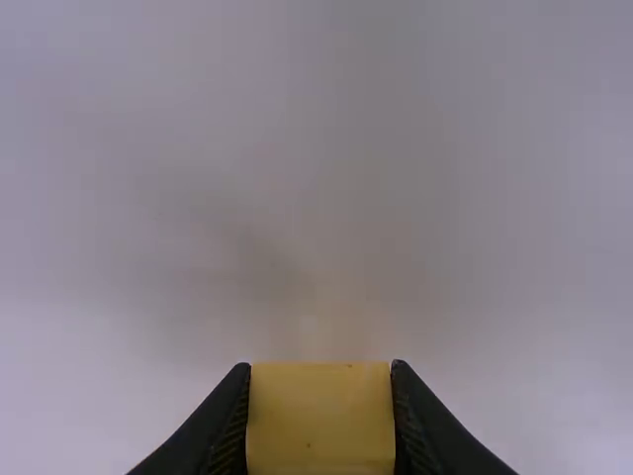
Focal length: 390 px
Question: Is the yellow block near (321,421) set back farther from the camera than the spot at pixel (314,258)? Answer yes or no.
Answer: No.

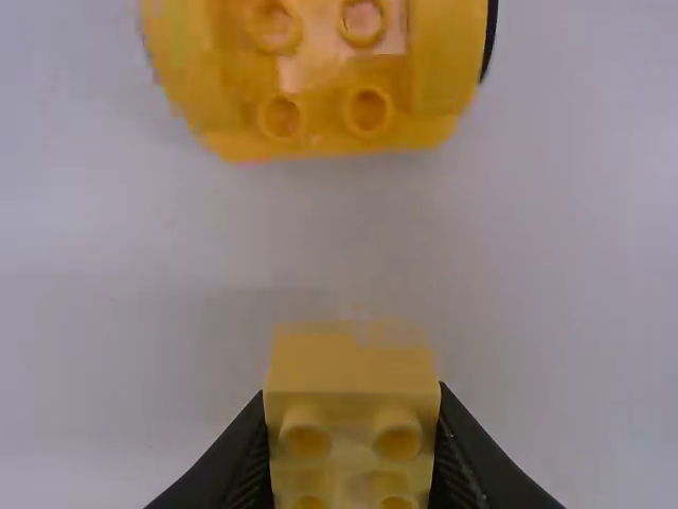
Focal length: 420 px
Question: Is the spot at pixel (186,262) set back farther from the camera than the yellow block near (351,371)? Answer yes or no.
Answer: Yes.

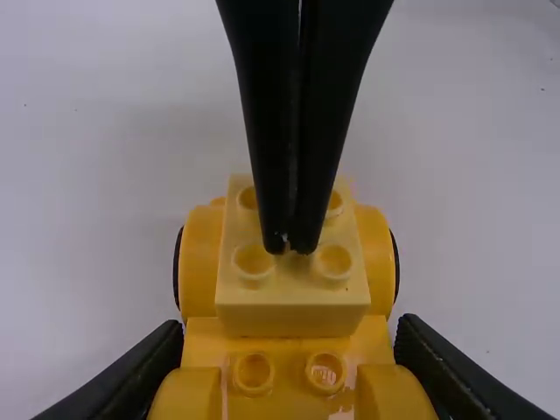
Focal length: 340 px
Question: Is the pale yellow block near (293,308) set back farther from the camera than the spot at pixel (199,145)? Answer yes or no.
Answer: No.

